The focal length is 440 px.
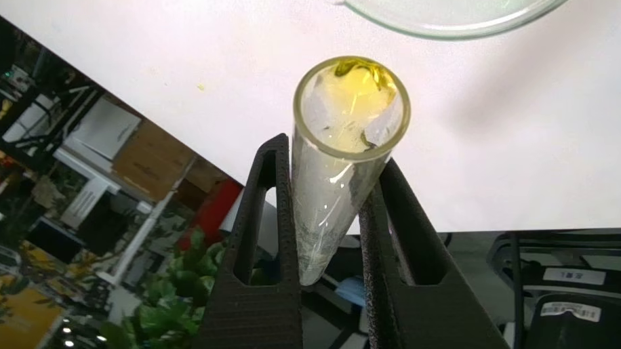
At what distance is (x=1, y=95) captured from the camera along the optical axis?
2.376m

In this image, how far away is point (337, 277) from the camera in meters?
2.151

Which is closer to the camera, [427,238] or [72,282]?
[427,238]

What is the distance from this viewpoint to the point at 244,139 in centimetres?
39.6

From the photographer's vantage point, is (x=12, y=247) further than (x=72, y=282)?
No

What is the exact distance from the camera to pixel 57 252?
2.451 metres

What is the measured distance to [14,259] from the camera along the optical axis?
229.5cm

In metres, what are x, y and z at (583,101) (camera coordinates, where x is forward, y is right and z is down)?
(0.193, 0.117, -0.031)

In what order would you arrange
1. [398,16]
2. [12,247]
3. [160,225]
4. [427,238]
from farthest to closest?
[160,225] > [12,247] > [398,16] > [427,238]

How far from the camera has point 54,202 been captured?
8.452 feet

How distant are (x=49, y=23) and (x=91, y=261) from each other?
273.9 cm

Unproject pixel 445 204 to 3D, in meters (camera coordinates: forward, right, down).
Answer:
(0.330, 0.099, 0.022)

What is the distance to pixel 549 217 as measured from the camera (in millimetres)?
281

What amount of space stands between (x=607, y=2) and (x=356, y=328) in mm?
2442

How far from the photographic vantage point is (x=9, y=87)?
237.8 cm

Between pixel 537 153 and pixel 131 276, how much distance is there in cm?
332.9

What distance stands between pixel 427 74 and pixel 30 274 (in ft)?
9.201

